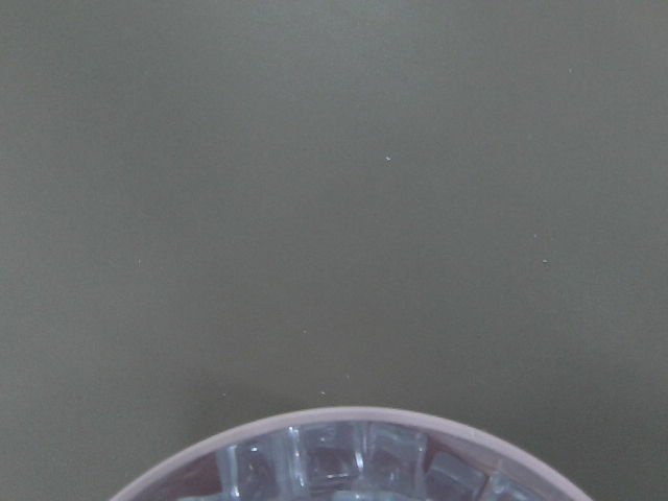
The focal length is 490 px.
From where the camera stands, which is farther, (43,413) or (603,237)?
(603,237)

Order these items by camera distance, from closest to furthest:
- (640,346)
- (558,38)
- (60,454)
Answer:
(60,454) < (640,346) < (558,38)

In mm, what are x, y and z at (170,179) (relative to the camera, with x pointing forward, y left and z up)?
(235, 79, 36)

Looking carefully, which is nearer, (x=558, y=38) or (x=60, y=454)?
(x=60, y=454)

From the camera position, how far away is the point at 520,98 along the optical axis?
250 mm

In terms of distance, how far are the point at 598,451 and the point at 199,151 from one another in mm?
238

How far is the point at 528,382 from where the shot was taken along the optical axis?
230mm

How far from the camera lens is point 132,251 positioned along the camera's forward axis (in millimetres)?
229

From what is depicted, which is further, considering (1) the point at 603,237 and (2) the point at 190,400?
(1) the point at 603,237

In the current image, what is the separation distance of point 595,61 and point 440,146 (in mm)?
97

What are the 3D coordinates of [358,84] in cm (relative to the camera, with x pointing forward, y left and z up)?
(24.6, -1.2, 8.6)

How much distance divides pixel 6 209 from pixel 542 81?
0.894ft

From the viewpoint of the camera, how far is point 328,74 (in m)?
0.246

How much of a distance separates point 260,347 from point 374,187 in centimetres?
9.4

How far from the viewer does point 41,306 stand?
22.3cm

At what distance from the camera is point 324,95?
0.245 metres

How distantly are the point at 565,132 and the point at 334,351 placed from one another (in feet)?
0.531

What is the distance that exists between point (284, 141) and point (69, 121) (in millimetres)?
105

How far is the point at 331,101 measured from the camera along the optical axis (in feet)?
0.802

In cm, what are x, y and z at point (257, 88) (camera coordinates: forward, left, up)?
(24.3, 3.9, 8.3)

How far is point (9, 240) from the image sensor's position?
226mm

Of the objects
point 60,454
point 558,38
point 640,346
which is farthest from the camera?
point 558,38

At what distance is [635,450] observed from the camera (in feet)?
0.750
